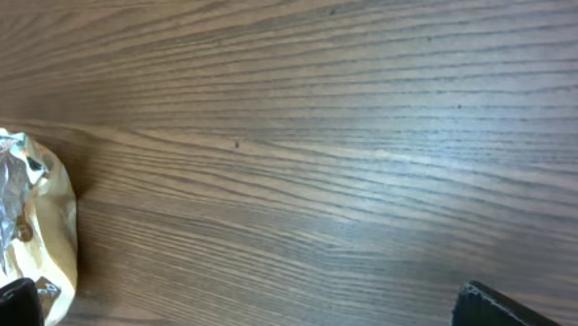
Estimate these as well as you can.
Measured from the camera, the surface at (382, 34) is thirteen inches away.
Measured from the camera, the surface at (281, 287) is thirteen inches away.
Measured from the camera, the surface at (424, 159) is twelve inches away.
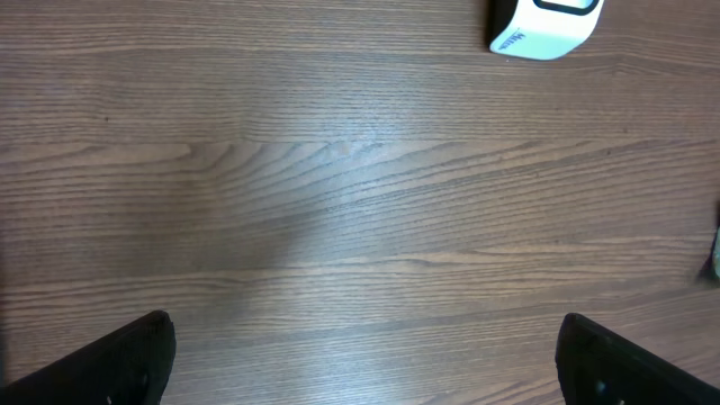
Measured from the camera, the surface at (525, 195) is seventeen inches away.
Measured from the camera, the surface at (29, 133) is twelve inches away.
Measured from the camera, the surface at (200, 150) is thirteen inches away.
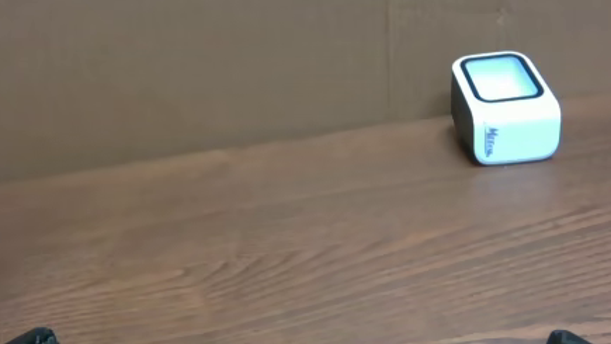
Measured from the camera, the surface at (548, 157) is nineteen inches away.
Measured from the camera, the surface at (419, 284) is thirteen inches away.
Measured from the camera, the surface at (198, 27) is twenty-two inches away.
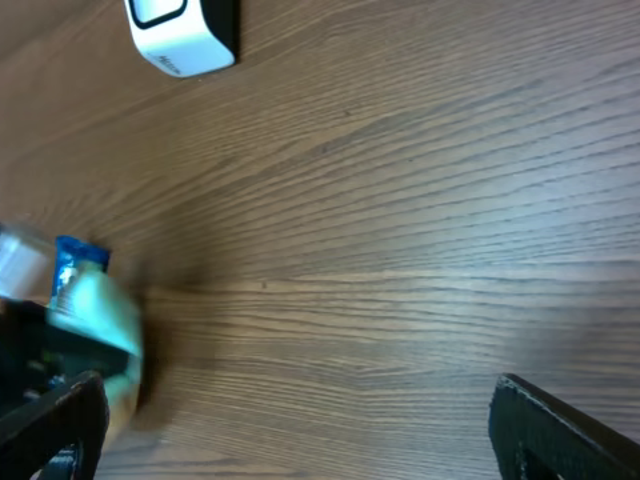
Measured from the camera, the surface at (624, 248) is eleven inches away.
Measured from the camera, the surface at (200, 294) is seventeen inches away.
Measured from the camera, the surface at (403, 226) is thirteen inches away.
